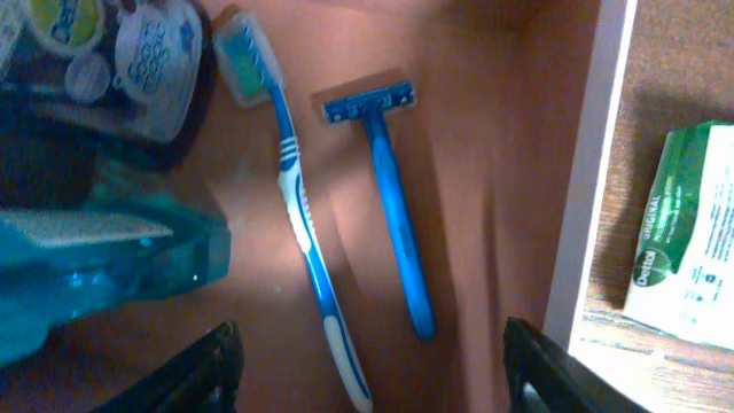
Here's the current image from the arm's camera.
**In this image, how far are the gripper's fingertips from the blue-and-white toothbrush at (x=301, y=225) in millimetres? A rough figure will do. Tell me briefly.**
About 88 mm straight-line.

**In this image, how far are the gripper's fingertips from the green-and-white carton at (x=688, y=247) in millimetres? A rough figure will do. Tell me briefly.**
About 143 mm straight-line.

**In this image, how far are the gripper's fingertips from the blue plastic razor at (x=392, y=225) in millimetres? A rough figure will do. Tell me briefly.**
About 84 mm straight-line.

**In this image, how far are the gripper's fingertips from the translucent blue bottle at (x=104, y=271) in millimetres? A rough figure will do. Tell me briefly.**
About 73 mm straight-line.

